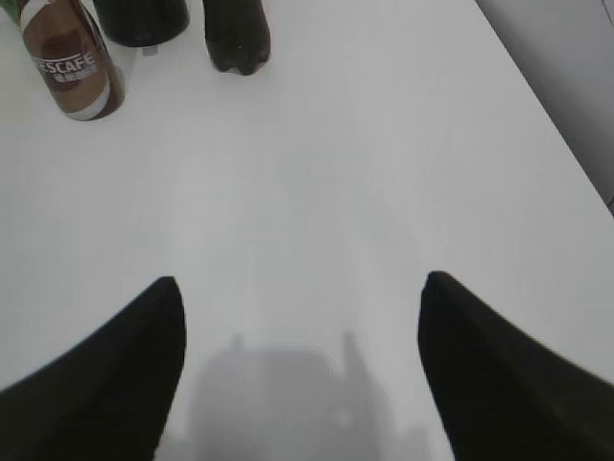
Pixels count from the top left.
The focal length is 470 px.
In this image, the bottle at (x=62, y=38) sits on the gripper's left.
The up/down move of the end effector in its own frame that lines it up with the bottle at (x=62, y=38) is 4.8 cm up.
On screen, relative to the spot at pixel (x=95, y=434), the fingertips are higher.
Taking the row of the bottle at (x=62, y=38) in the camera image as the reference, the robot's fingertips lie below it.
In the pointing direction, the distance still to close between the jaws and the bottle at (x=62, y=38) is 24.6 cm.
